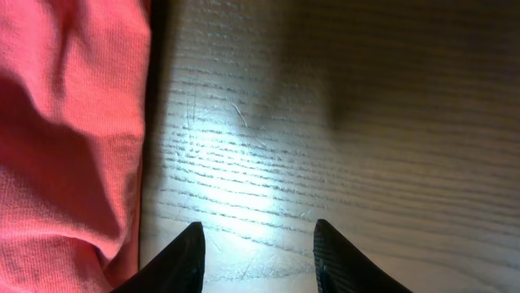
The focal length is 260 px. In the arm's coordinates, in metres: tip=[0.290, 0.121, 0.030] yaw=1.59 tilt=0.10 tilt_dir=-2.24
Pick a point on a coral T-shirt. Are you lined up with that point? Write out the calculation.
Coral T-shirt: pixel (65, 146)
Going straight down, the gripper lands at: (264, 182)
Error right in the image: about -0.102 m
Error up in the image: about 0.017 m
Image right, in the arm's axes = (cos(yaw), sin(yaw)) = (cos(1.59), sin(1.59)) = (-0.019, 1.000)
Image up, in the arm's axes = (-sin(yaw), cos(yaw)) = (-1.000, -0.019)
Move = error right * image right + error up * image up = -0.102 * (-0.019, 1.000) + 0.017 * (-1.000, -0.019) = (-0.015, -0.102) m
Target = tip + move = (0.290, 0.121) + (-0.015, -0.102) = (0.275, 0.019) m
Length of the move = sqrt((-0.015)^2 + (-0.102)^2) = 0.103 m
Lined up (within 0.02 m)? 0.103 >= 0.02, so no
